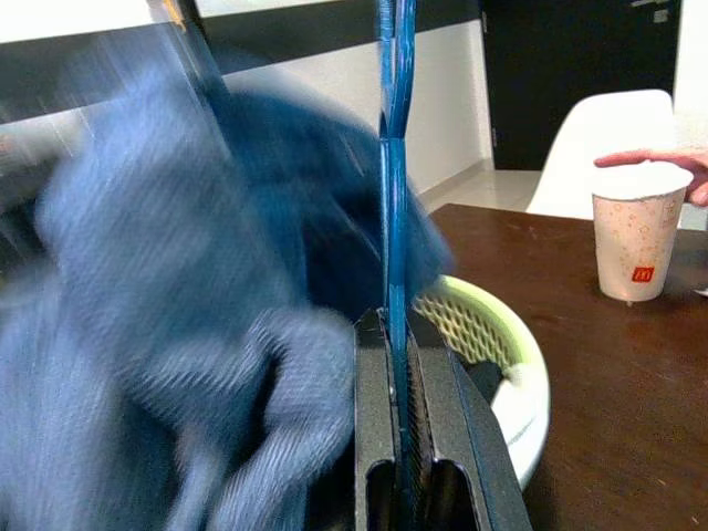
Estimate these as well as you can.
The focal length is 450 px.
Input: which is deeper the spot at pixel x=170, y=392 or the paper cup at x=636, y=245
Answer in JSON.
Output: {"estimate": "paper cup at x=636, y=245"}
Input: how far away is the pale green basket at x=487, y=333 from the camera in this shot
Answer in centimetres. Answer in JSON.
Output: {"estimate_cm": 34.1}
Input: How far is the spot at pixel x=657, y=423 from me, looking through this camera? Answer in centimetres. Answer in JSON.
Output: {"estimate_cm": 32.7}
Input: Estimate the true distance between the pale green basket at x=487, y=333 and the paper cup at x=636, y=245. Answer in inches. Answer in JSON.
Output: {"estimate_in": 8.4}
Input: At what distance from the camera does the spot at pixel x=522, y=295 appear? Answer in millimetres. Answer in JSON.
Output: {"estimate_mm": 519}
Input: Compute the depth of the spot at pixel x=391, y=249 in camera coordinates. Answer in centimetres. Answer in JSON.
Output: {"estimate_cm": 9.4}
